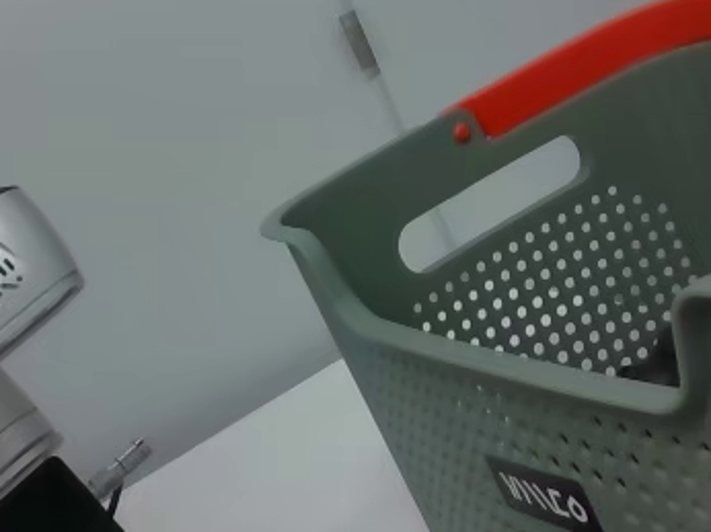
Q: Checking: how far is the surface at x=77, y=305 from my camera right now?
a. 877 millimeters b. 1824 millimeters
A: a
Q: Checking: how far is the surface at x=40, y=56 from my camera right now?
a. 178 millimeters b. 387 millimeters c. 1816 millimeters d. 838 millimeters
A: d
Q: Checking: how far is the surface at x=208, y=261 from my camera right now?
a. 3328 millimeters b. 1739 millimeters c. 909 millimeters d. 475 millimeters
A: c
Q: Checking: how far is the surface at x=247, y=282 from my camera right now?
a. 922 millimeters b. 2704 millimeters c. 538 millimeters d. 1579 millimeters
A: a
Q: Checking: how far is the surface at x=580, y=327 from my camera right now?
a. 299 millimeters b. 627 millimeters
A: b
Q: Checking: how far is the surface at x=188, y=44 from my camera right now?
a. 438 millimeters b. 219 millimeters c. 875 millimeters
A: c
